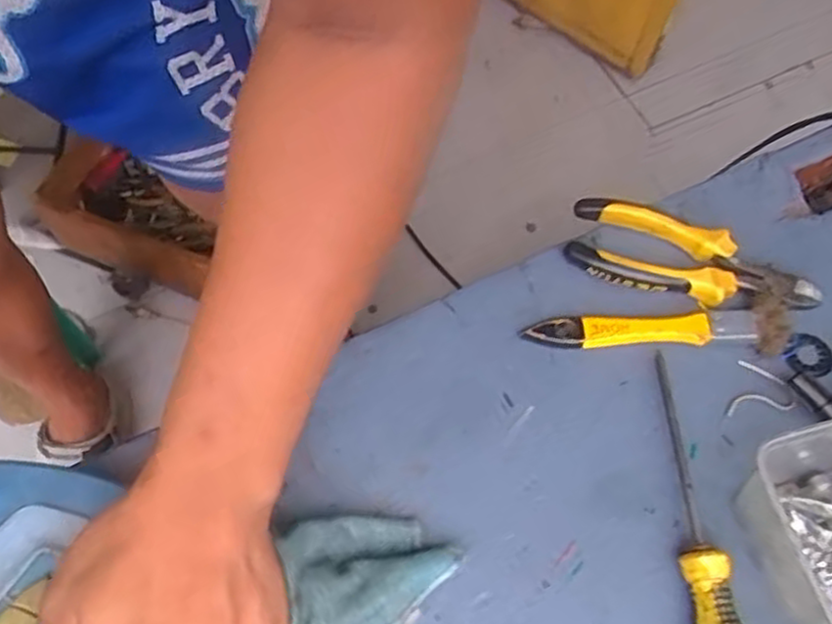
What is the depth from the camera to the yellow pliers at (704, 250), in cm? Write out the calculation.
Edge pixels: (569, 242), (815, 306)
Actual size across the view ≈ 16.3 cm
Size in pixels = √((815 − 569)² + (306 − 242)²) = 254 px
Focal length ≈ 740 px
Distance from the camera = focal length × actual size / size in pixels = 740 × 16.3 / 254 = 47.5 cm
